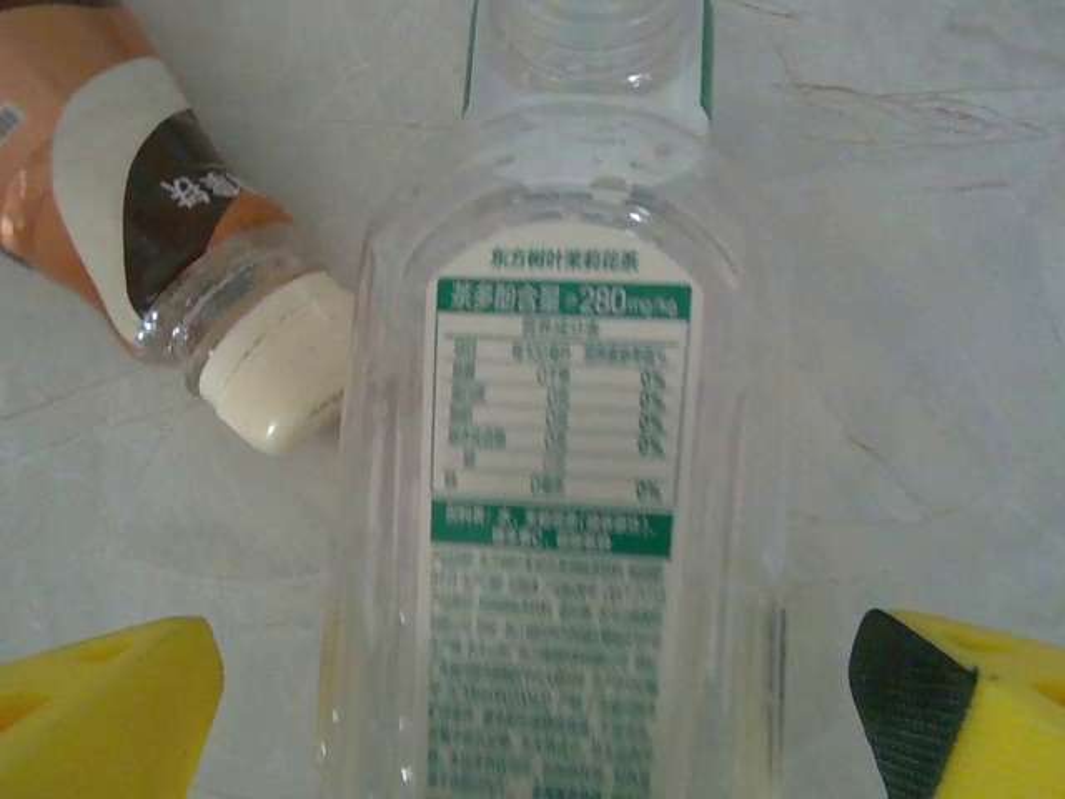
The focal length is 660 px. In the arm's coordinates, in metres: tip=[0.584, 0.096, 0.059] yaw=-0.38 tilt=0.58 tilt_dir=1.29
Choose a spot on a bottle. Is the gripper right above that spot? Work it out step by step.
Bottle: pixel (556, 625)
Where the gripper would land: (535, 648)
Offset right in the image ≈ 0.004 m
Offset up in the image ≈ 0.008 m
Image right, in the arm's axes = (cos(yaw), sin(yaw)) = (cos(-0.38), sin(-0.38)) = (0.929, -0.371)
Image up, in the arm's axes = (-sin(yaw), cos(yaw)) = (0.371, 0.929)
Move = offset right * image right + offset up * image up = 0.004 * (0.929, -0.371) + 0.008 * (0.371, 0.929) = (0.007, 0.006) m
New position = tip + move = (0.584, 0.096) + (0.007, 0.006) = (0.591, 0.102) m
Distance to move = sqrt(0.007^2 + 0.006^2) = 0.009 m
Lined up (within 0.02 m)? 0.009 < 0.02, so yes
